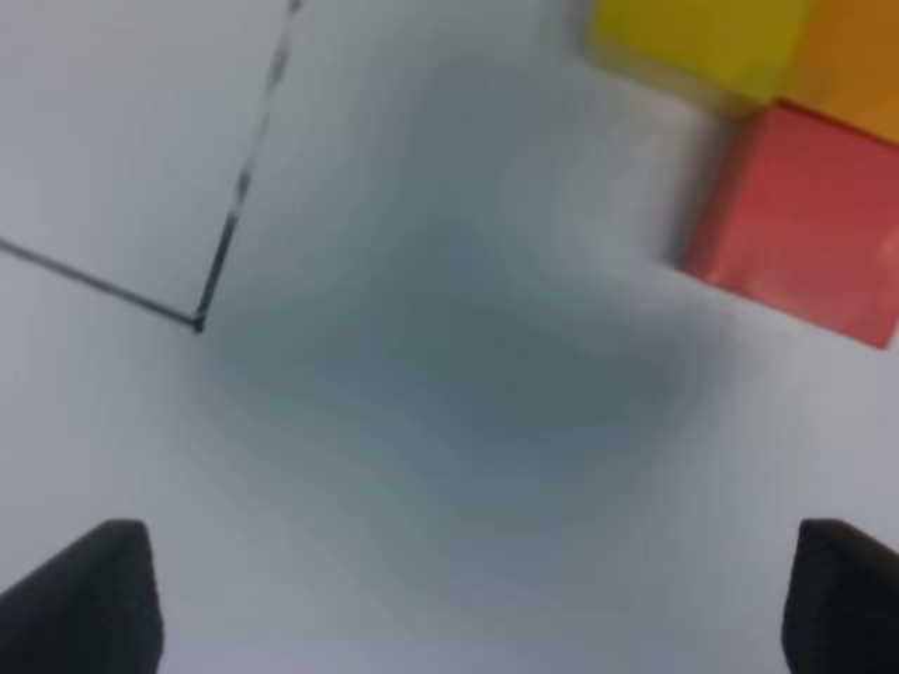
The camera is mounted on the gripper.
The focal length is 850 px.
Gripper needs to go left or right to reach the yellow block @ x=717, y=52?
right
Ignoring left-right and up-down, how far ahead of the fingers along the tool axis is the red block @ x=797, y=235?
~68 mm
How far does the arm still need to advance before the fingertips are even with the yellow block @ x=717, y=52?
~76 mm
